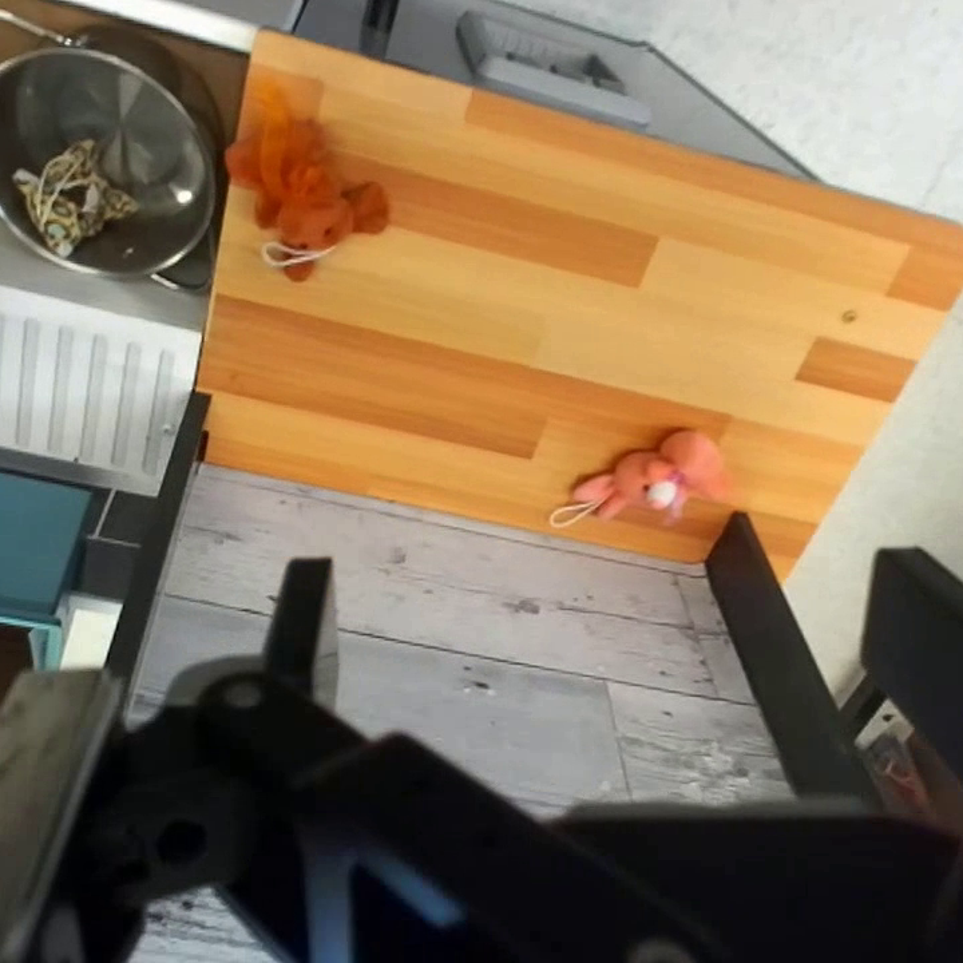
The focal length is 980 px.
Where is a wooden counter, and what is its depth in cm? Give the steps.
Location: (526, 308)
Edge pixels: (224, 241), (882, 424)
Apparent size = √((882 − 224)² + (424 − 241)²) = 683 px
Physical size ≈ 37.9 cm
Depth = focal length × physical size ÷ apparent size = 980 × 37.9 ÷ 683 = 54.4 cm
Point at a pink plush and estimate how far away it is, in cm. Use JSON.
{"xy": [657, 475], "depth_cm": 55.6}
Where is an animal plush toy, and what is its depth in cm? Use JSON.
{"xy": [310, 201], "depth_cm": 44.9}
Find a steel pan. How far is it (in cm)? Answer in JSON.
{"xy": [150, 141], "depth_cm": 54.3}
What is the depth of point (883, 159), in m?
1.036
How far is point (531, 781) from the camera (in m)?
0.443
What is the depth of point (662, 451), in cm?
56.4
